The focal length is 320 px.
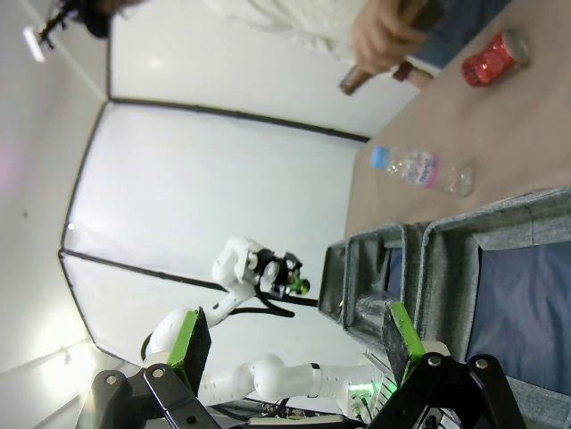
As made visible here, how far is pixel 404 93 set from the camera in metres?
1.51

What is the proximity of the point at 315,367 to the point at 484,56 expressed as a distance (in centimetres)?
94.6

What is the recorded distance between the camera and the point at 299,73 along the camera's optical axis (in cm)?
142.4

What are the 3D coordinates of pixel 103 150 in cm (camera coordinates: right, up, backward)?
(-98.4, 37.9, -154.6)

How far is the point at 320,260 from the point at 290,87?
0.86 metres

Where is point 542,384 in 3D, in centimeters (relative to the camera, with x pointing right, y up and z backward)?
(26.7, -17.0, -22.9)

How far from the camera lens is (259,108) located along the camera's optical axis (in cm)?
164.2

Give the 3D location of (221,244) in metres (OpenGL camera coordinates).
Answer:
(-0.308, -0.113, -1.539)

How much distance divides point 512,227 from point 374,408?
75.7cm

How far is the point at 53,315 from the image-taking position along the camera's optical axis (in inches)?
66.54

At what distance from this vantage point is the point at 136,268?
1.45 m

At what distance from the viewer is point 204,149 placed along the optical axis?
161.3 cm

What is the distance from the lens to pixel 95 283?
4.837ft

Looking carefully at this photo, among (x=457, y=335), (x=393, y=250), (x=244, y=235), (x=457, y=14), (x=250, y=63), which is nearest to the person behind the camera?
(x=457, y=335)

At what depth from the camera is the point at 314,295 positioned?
1.54m

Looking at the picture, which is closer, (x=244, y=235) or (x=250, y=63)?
(x=250, y=63)

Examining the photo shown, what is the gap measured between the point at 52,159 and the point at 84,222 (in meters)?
0.59

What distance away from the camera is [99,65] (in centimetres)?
167.6

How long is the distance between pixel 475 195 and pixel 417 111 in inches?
12.85

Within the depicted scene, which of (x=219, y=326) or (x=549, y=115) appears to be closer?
(x=549, y=115)

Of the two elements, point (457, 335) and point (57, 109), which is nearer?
point (457, 335)

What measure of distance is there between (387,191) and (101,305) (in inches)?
60.83

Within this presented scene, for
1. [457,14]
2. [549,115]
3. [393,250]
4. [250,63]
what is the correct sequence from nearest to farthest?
[549,115], [457,14], [393,250], [250,63]
